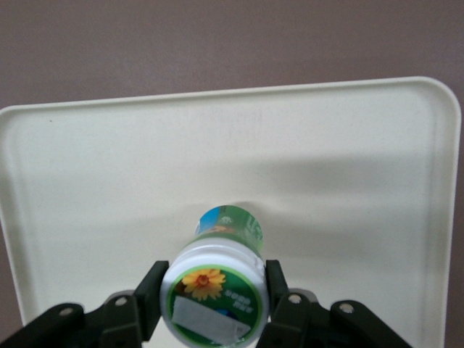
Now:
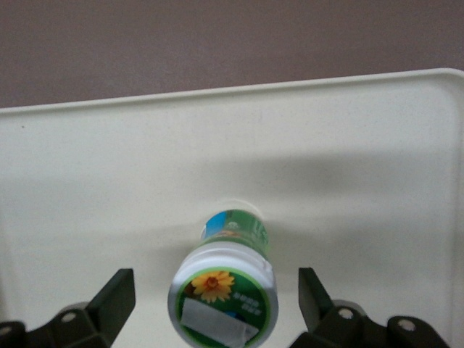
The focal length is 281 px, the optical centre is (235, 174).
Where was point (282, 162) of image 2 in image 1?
[278, 156]
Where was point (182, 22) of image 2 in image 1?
[193, 31]
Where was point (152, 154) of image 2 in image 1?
[164, 147]
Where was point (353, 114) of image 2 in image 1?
[341, 114]
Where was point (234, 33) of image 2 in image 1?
[238, 42]
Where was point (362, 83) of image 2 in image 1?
[350, 88]
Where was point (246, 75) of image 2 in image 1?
[249, 78]
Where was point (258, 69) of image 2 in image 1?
[259, 73]
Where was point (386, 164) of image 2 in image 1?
[370, 159]
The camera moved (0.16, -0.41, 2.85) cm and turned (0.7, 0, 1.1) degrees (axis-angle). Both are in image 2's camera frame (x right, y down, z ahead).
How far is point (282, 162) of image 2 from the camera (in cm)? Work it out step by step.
In image 1: (278, 156)
Lens distortion: small
With the camera's turn undone = (278, 156) rotated by (-0.7, 0, -1.1) degrees = (278, 159)
Parallax in x = 278 - 282 = -4 px, too small to triangulate
Estimated depth: about 20.4 cm
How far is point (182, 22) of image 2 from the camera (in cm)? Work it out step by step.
In image 1: (193, 31)
Lens distortion: small
With the camera's turn undone = (193, 31) rotated by (-0.7, 0, -1.1) degrees = (191, 36)
Parallax in y = 36 - 22 = 14 px
Pixels from centre = 36 - 174 = -138 px
Depth = (focal length * move down - pixels from centre * move ahead) / parallax = (281 * (-0.41) - (-138) * 2.85) / 14 = (-115.21 - (-393.3)) / 14 = 278.09 / 14 = 19.9 cm
